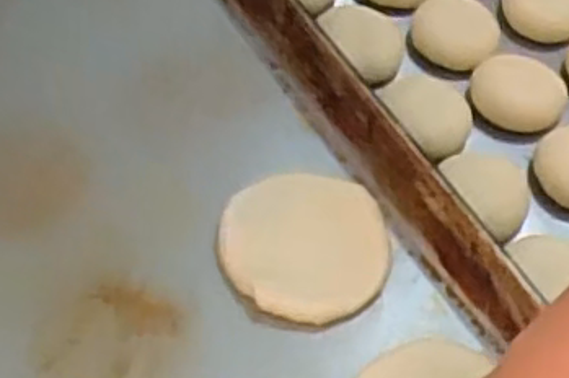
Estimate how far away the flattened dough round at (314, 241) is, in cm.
55.2
